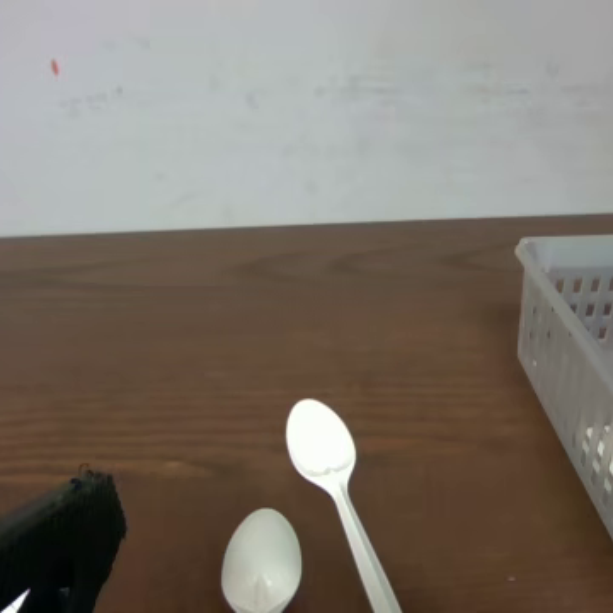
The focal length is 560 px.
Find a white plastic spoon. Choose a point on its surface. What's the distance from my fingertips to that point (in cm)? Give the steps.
Where the fingertips would meet: pixel (366, 503), depth ≈ 9.5 cm
White plastic spoon: pixel (263, 562), depth ≈ 26.1 cm
Ahead = object depth − fingertip depth = 26.1 − 9.5 = 16.6 cm
Right of the fingertips ≈ -5.1 cm
Down from the fingertips ≈ 8.7 cm
Distance = √(ahead² + right² + down²) = √(16.6² + (-5.1)² + 8.7²) = 19.4 cm
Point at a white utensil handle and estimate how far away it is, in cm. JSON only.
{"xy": [373, 578], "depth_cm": 26.0}
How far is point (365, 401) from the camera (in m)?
0.369
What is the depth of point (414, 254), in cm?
55.9
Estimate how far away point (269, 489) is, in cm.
30.4
